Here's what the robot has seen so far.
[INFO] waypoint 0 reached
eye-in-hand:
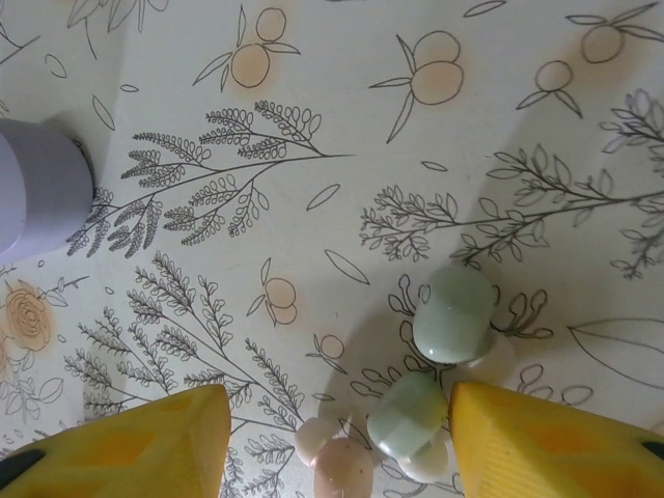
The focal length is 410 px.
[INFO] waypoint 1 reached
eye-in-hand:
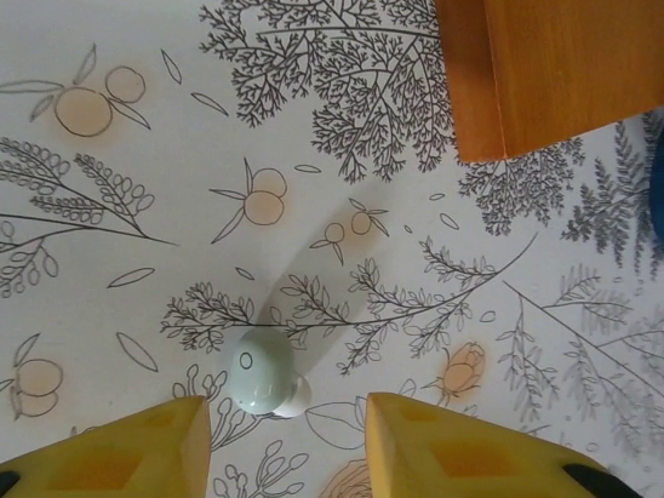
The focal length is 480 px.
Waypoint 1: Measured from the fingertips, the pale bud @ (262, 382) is 2 centimetres away.
